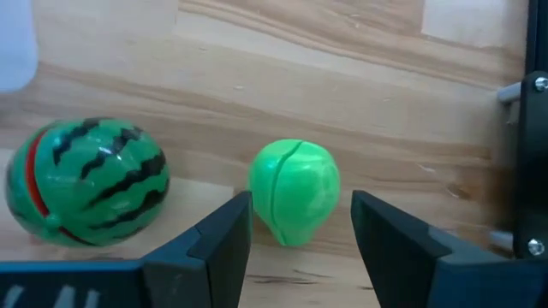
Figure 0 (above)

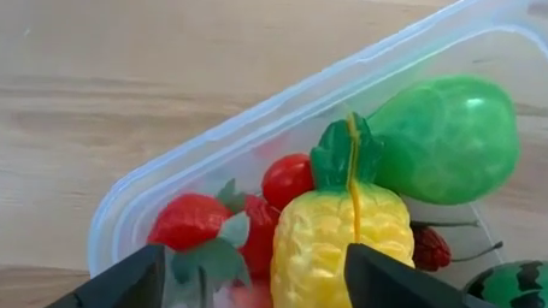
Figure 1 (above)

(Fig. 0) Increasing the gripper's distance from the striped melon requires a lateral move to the right.
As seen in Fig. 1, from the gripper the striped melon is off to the right.
